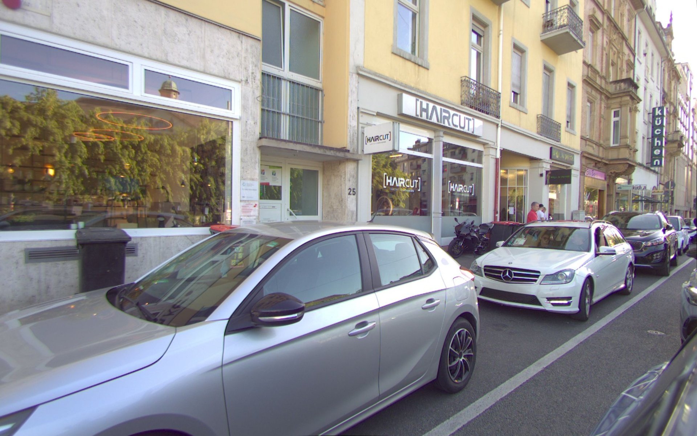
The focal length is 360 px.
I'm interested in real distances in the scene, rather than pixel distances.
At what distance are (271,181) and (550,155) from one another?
44.0 ft

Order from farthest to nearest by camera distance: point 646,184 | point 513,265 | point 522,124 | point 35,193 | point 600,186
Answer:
point 646,184 > point 600,186 > point 522,124 > point 35,193 > point 513,265

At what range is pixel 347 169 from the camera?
26.7 ft

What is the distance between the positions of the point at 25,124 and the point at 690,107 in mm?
65643

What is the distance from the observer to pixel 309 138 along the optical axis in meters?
8.49

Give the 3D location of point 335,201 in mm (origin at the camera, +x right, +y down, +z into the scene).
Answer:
(-203, -280, 8420)

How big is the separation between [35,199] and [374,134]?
9.56 metres

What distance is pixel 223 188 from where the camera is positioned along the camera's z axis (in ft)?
23.3

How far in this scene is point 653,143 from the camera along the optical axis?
31310 mm

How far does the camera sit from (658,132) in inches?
1154

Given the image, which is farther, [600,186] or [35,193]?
[600,186]

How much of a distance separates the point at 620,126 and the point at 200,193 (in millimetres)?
26021

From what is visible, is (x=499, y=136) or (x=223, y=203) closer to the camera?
(x=223, y=203)

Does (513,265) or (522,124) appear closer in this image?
(513,265)

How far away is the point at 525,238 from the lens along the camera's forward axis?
6775mm

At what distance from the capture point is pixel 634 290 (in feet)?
23.6

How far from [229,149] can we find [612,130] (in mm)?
23770

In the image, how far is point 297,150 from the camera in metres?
7.27

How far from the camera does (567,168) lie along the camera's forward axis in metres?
15.2

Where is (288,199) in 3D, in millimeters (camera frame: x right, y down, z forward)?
(-1553, -387, 10018)

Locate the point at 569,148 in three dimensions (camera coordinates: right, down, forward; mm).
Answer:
(10810, -3009, 17261)

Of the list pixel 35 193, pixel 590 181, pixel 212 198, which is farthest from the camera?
pixel 590 181

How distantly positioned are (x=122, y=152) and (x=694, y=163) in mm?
68972
